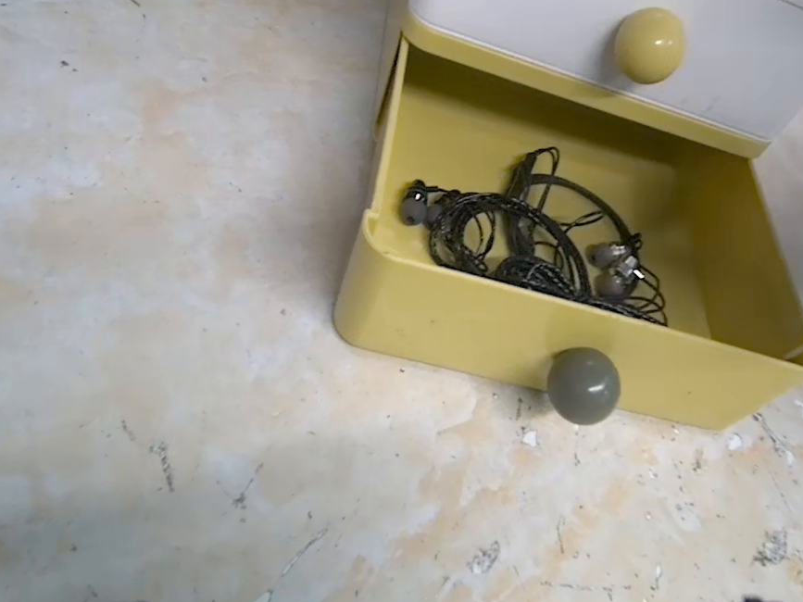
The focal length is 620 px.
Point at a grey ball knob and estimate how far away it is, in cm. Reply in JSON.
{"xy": [582, 375], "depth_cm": 23.8}
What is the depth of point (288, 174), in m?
0.303
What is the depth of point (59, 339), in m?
0.222
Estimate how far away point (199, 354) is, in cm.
23.6
